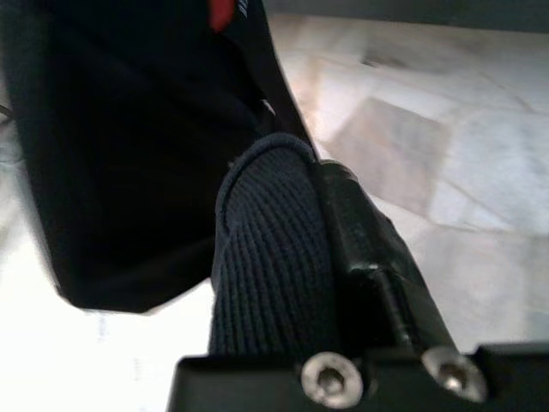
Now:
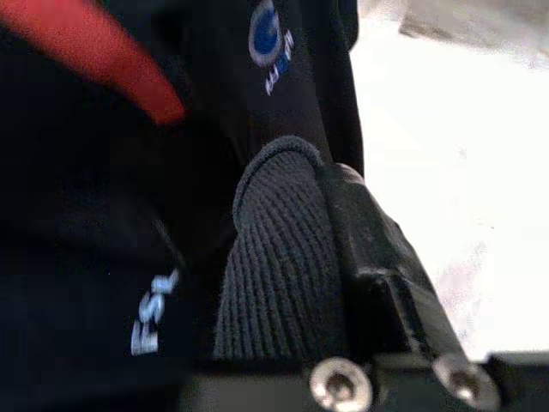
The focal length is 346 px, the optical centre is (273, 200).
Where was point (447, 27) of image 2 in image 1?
[402, 57]
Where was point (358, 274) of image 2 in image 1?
on the gripper
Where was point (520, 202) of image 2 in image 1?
[481, 210]
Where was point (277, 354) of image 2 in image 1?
on the gripper
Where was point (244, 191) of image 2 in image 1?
on the gripper
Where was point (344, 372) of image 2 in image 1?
on the gripper
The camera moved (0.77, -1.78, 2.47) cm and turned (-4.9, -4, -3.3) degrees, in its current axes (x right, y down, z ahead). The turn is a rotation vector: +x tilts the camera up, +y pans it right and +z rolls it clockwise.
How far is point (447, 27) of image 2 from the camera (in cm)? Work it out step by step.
Same point in image 1: (402, 57)
Lens distortion: small
With the camera's turn undone = (402, 57) rotated by (4.9, 4, 3.3) degrees = (446, 25)
Parallax in y = 25 - 27 = -2 px, too small to triangulate
Depth ~ 88.2 cm
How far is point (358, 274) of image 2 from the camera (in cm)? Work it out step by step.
Same point in image 1: it moves with the camera, so can't triangulate
Depth ~ 5.7 cm
